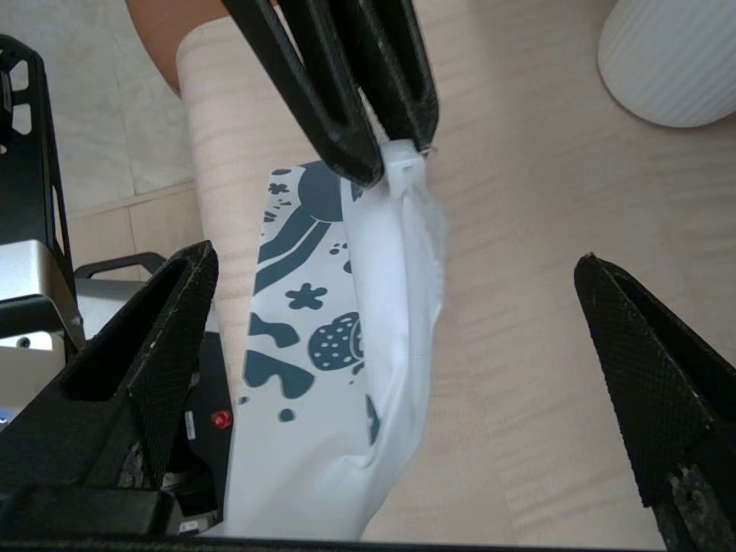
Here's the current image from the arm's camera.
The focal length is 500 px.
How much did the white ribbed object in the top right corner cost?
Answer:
I can't tell its price from the photo.
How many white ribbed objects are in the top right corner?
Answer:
There is one.
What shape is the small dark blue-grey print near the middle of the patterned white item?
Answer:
It is shaped like a flower with rounded petals.
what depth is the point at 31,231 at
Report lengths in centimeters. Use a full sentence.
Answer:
Relative to the camera, the point at 31,231 sits at a depth of 44.5 cm.
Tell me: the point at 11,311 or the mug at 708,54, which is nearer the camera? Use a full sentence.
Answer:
Of the two, the point at 11,311 and the mug at 708,54, the one nearest the camera is the mug at 708,54.
